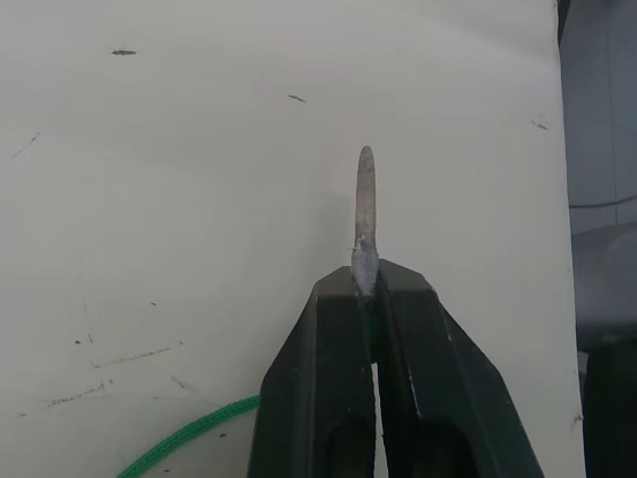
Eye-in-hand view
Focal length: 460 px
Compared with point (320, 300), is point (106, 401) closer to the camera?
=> No
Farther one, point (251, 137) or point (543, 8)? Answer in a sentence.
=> Point (543, 8) is more distant.
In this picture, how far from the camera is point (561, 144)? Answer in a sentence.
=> Its depth is about 18 cm.
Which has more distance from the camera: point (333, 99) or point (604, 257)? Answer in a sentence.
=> Point (604, 257) lies farther out.
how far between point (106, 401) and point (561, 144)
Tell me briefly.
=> roughly 18 cm
